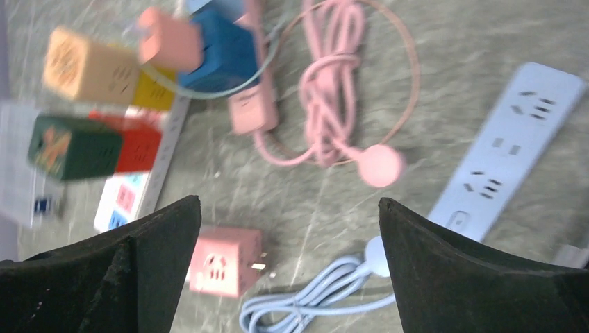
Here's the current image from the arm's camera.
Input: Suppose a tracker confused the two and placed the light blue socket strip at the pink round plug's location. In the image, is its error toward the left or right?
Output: left
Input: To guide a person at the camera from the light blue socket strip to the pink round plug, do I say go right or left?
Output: left
